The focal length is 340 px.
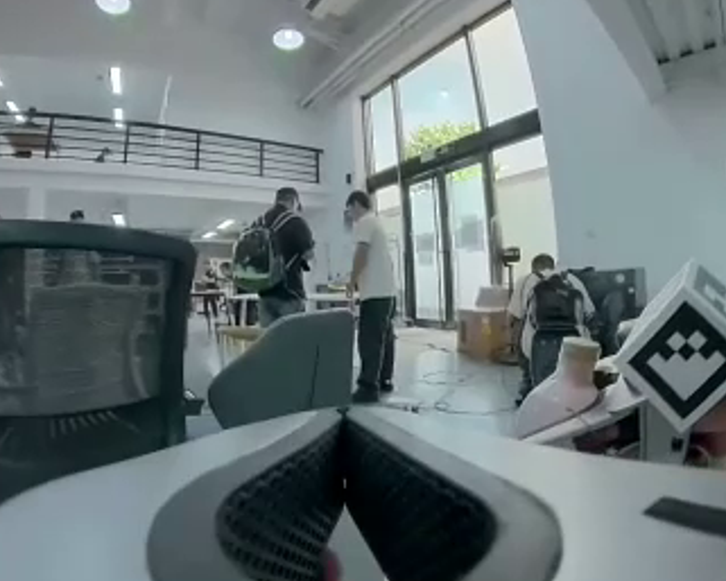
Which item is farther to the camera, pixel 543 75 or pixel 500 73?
pixel 500 73

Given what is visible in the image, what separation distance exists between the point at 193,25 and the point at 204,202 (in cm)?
299.3

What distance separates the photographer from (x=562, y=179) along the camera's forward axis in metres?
3.25

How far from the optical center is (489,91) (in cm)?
389.4

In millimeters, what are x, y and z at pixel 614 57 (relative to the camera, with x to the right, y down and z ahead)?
(2578, -2218, 2556)

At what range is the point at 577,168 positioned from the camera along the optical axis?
10.180 feet

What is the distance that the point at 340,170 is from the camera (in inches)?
228.65

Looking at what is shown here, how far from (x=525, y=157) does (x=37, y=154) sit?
21.765 feet

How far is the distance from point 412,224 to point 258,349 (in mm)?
4682

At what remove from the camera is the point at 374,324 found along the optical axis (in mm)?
2343

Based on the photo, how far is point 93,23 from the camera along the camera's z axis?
3218 millimetres

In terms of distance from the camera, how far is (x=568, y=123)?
3.08 metres

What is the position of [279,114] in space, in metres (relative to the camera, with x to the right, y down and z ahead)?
(-1.501, -3.208, 5.585)

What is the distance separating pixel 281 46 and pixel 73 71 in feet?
11.70

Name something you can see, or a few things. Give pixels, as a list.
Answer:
- bottle (577, 380)

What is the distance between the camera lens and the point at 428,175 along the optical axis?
480.0 cm

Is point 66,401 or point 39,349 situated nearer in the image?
point 39,349
